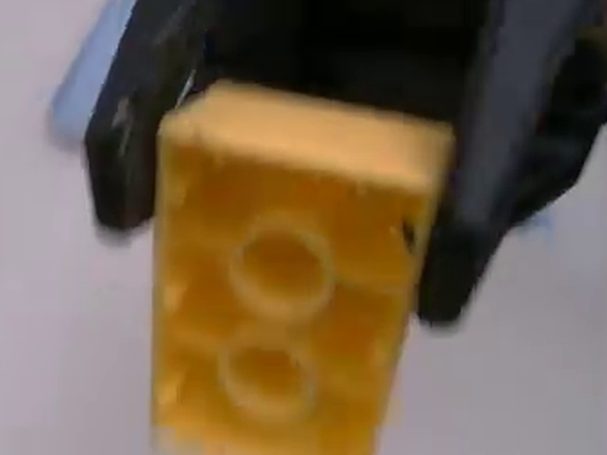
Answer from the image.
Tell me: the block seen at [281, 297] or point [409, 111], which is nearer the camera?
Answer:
block seen at [281, 297]
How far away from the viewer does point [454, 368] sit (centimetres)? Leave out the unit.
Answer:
41.5
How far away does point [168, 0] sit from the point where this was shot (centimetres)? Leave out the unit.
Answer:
7.8
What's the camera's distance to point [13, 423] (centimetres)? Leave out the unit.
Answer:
32.0
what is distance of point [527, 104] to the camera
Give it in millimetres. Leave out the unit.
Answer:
71
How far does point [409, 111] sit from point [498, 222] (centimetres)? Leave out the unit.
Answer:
7.8
